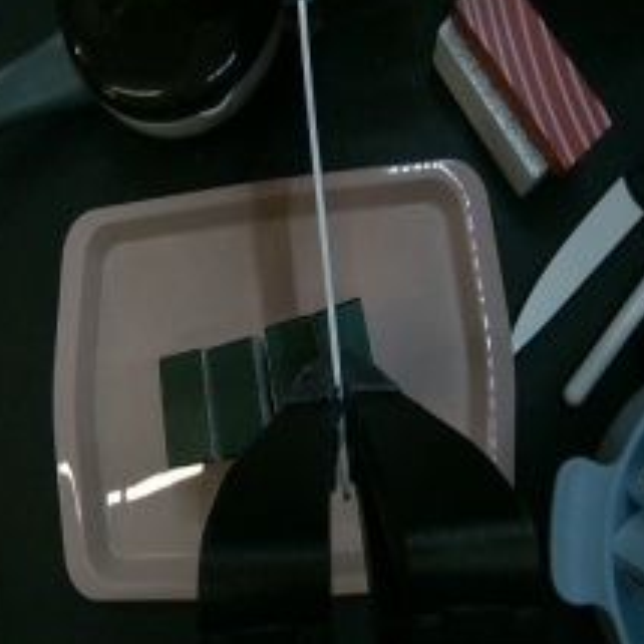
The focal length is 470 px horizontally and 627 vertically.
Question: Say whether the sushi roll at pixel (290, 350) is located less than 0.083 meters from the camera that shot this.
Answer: No.

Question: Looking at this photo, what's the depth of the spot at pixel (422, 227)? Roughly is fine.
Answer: 0.24 meters.

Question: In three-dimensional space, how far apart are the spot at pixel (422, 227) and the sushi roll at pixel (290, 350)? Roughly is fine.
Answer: 0.09 meters.

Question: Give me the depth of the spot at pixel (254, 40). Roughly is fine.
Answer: 0.23 meters.

